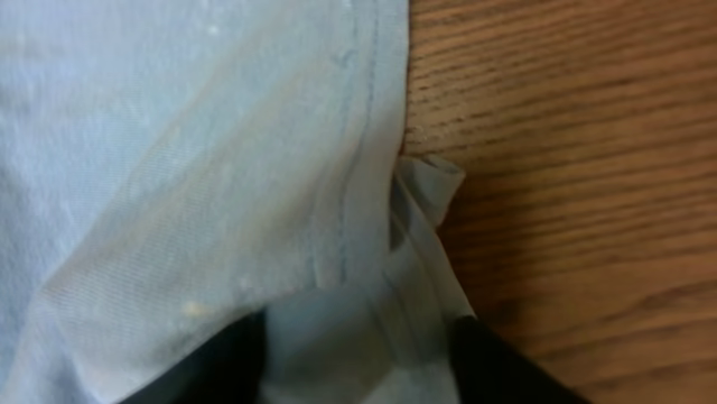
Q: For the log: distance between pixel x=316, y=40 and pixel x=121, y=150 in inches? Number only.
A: 3
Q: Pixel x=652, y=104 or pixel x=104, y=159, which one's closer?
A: pixel x=652, y=104
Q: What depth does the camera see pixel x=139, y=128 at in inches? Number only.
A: 5
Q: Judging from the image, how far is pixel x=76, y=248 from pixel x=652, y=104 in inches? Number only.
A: 7
